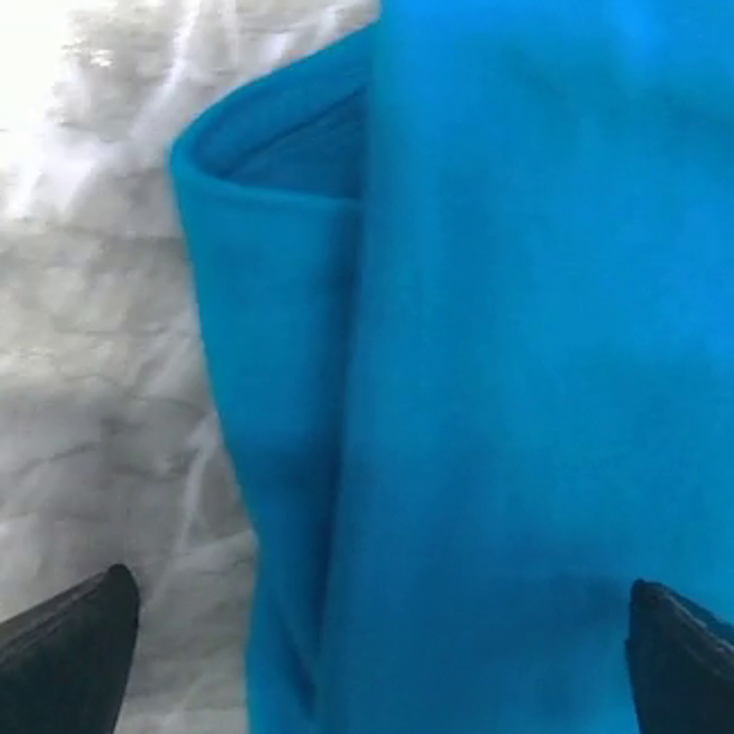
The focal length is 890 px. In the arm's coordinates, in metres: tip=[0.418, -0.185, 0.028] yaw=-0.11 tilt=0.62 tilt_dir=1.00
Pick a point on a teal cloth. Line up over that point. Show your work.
Teal cloth: pixel (705, 268)
Going straight down, the gripper lands at: (378, 595)
Gap right in the picture ≈ 0.054 m
Gap up in the picture ≈ 0.053 m
Picture right, in the arm's axes = (cos(yaw), sin(yaw)) = (cos(-0.11), sin(-0.11)) = (0.994, -0.110)
Picture up, in the arm's axes = (-sin(yaw), cos(yaw)) = (0.110, 0.994)
Move = gap right × picture right + gap up × picture up = 0.054 × (0.994, -0.110) + 0.053 × (0.110, 0.994) = (0.060, 0.047) m
New position = tip + move = (0.418, -0.185) + (0.060, 0.047) = (0.478, -0.138) m
Length of the move = √(0.060² + 0.047²) = 0.076 m
Lined up before moving (within 0.02 m)? 0.076 ≥ 0.02, so no
